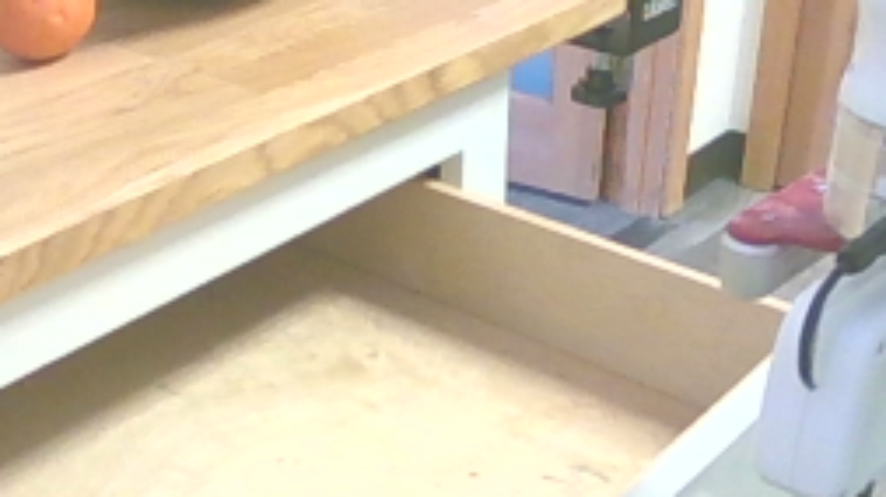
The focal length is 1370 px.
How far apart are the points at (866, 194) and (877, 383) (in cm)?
7.1
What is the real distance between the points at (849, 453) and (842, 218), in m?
0.092
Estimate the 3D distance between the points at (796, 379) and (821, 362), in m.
0.013
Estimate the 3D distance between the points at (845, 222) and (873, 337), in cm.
6.4
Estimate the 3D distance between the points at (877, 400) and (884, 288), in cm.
3.9
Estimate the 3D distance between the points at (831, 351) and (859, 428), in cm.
2.9
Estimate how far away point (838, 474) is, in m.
0.474
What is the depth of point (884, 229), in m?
0.481
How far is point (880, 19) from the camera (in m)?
0.477
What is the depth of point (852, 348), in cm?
46.2
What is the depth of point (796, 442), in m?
0.480
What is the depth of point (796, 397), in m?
0.477
